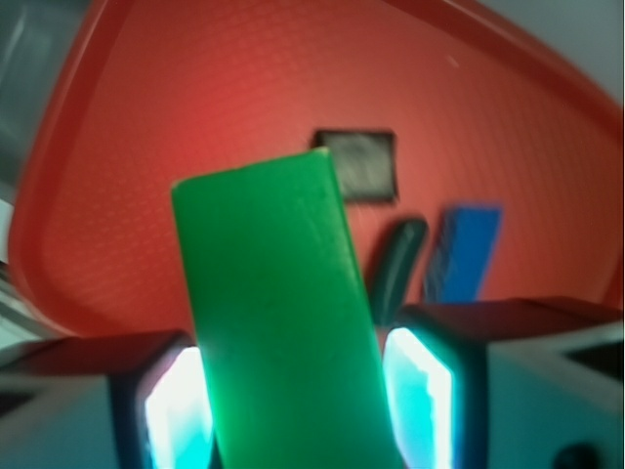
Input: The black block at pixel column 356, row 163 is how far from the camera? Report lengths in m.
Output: About 0.170 metres from the camera.
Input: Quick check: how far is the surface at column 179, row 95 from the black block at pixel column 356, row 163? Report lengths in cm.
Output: The distance is about 11.3 centimetres.
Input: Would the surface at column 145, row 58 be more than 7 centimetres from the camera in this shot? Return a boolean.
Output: true
